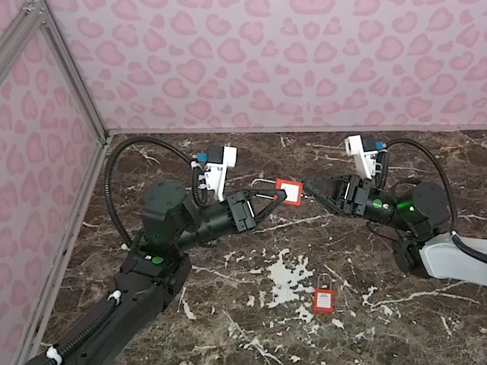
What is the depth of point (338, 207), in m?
0.70
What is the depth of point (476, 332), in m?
0.87
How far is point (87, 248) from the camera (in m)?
1.00
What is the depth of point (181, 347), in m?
0.86
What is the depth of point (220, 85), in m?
1.16
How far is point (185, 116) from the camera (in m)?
1.24
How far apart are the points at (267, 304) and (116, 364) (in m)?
0.31
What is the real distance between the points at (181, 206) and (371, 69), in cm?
70.4
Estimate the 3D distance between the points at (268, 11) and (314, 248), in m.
0.55
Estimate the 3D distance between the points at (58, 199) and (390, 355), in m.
0.84
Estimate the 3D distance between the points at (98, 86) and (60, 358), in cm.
85.4
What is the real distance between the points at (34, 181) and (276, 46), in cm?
63.8
